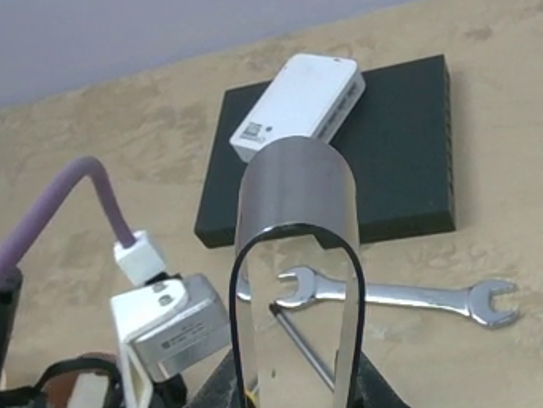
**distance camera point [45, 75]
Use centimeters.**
79.9

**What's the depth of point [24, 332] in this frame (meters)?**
0.589

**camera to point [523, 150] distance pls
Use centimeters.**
49.7

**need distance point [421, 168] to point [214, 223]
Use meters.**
0.164

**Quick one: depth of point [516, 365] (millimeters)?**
402

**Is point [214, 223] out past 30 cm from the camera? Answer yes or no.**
yes

